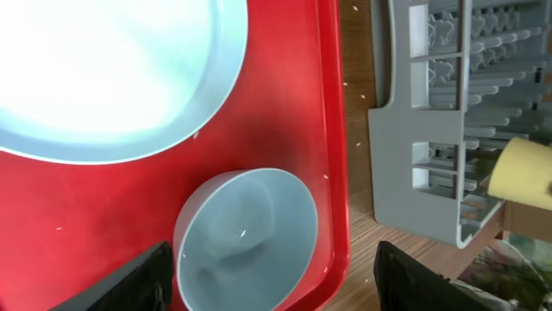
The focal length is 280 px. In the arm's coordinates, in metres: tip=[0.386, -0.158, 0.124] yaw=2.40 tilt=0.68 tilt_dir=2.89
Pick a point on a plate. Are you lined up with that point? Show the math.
Plate: pixel (119, 67)
Spot straight below the gripper: (168, 178)
Gap right in the picture ≈ -0.028 m
Gap up in the picture ≈ 0.075 m
Picture right, in the arm's axes = (cos(yaw), sin(yaw)) = (cos(2.40), sin(2.40)) = (-0.737, 0.675)
Picture up, in the arm's axes = (-sin(yaw), cos(yaw)) = (-0.675, -0.737)
Move = gap right · picture right + gap up · picture up = -0.028 · (-0.737, 0.675) + 0.075 · (-0.675, -0.737) = (-0.030, -0.074) m
Target = tip + move = (0.386, -0.158) + (-0.030, -0.074) = (0.356, -0.232) m
Length of the move = √((-0.030)² + (-0.074)²) = 0.080 m
Lined up (within 0.02 m)? 0.080 ≥ 0.02, so no
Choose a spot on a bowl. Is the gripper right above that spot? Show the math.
Bowl: pixel (246, 229)
Spot straight below the gripper: (168, 178)
Gap right in the picture ≈ 0.064 m
Gap up in the picture ≈ -0.055 m
Picture right, in the arm's axes = (cos(yaw), sin(yaw)) = (cos(2.40), sin(2.40)) = (-0.737, 0.675)
Picture up, in the arm's axes = (-sin(yaw), cos(yaw)) = (-0.675, -0.737)
Move = gap right · picture right + gap up · picture up = 0.064 · (-0.737, 0.675) + (-0.055) · (-0.675, -0.737) = (-0.010, 0.084) m
Target = tip + move = (0.386, -0.158) + (-0.010, 0.084) = (0.376, -0.074) m
Length of the move = √((-0.010)² + 0.084²) = 0.085 m
Lined up (within 0.02 m)? 0.085 ≥ 0.02, so no
